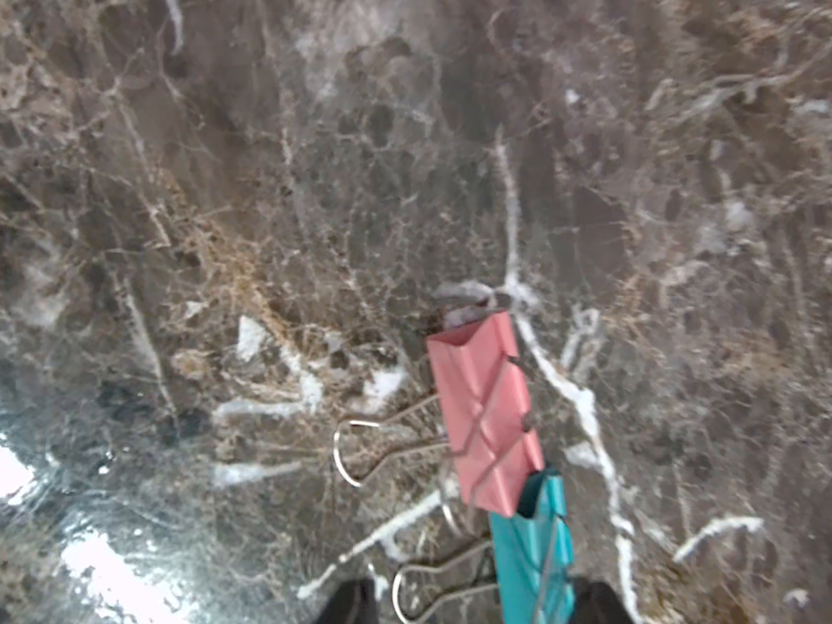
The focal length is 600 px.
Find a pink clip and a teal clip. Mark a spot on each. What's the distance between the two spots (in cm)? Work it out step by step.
Pink clip: pixel (479, 383), depth ~ 16.9 cm
Teal clip: pixel (533, 536), depth ~ 17.9 cm
Gap in the image plane ~ 4.7 cm
Depth gap = 17.9 - 16.9 = 1.0 cm
Distance = sqrt(gap in the image plane**2 + depth gap**2) = sqrt(4.7**2 + 1.0**2) = 4.8 cm
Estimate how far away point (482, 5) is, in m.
0.176
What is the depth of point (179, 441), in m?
0.159
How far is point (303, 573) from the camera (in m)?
0.175
